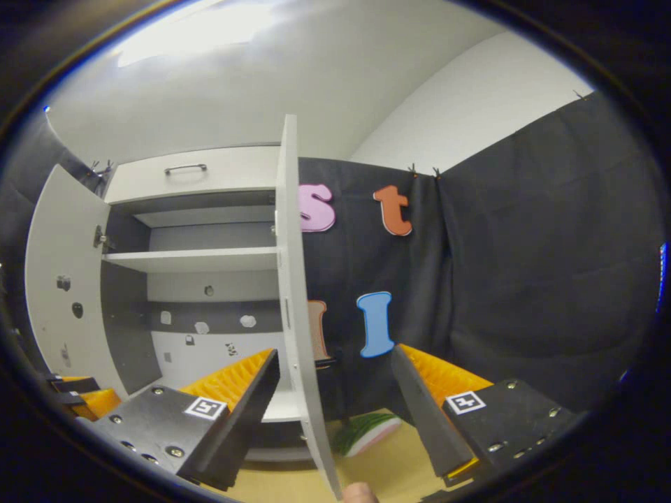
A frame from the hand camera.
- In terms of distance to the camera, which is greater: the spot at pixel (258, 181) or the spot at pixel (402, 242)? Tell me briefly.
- Farther: the spot at pixel (402, 242)
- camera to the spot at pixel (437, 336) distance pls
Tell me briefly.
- The spot at pixel (437, 336) sits about 87.8 cm away.
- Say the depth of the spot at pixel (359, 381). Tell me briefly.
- It's about 78.6 cm away.
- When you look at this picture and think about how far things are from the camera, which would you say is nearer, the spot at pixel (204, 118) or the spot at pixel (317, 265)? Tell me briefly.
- The spot at pixel (317, 265) sits closer.
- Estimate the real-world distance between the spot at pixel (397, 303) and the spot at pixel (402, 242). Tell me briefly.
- The distance is about 30.7 cm.
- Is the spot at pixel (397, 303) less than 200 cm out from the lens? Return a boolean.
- true
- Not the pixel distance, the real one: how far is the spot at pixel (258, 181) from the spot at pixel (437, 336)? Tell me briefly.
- The distance is about 97.7 cm.
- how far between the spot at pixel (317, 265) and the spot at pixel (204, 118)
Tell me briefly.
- Estimated: 161.7 cm.
